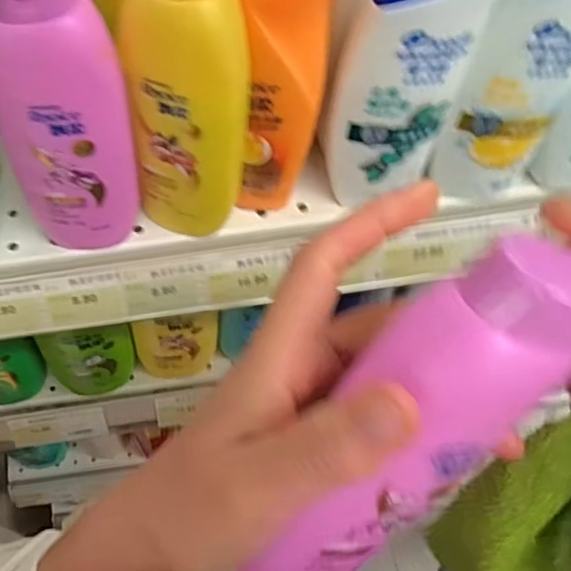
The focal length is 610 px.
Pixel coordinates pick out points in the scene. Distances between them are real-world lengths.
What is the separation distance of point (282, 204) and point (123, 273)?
10.2 centimetres

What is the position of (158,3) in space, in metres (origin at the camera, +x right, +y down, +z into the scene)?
(-0.050, -0.110, 0.229)

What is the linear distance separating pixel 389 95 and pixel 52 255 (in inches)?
7.86

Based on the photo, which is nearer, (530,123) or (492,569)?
(492,569)

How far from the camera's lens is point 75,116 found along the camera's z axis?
0.25 meters

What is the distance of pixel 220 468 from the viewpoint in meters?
0.18

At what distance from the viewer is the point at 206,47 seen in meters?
0.25

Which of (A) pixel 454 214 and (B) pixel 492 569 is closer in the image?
(B) pixel 492 569

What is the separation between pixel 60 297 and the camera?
13.37 inches

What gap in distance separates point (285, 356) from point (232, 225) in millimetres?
180

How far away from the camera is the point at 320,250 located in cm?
19.9

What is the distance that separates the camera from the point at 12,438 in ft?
1.79

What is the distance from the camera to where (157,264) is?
13.66 inches

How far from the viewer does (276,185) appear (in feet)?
1.14

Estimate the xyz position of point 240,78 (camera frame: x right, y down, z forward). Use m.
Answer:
(-0.021, -0.091, 0.266)

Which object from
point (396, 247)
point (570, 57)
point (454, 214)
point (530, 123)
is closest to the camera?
point (396, 247)

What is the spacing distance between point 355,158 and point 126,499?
0.22 m

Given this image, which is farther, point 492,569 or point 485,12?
point 485,12

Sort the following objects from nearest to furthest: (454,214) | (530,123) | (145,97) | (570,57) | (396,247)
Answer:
1. (396,247)
2. (145,97)
3. (570,57)
4. (530,123)
5. (454,214)

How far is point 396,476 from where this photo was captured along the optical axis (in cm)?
19.1

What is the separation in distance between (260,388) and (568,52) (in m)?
0.22

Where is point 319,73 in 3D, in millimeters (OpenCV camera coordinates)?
(14, -103, 298)

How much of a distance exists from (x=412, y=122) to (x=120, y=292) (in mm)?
184
